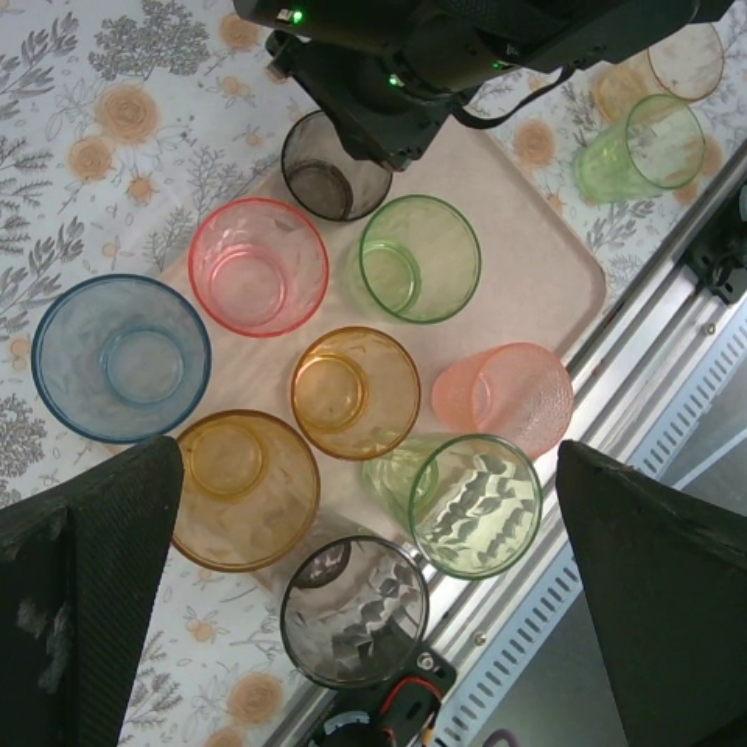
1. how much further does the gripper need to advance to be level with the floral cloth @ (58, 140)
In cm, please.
30.9
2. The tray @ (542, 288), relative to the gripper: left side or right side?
right
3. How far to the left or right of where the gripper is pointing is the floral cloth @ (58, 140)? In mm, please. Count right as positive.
-215
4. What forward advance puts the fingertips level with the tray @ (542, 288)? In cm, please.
30.8
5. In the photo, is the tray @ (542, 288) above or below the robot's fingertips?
above
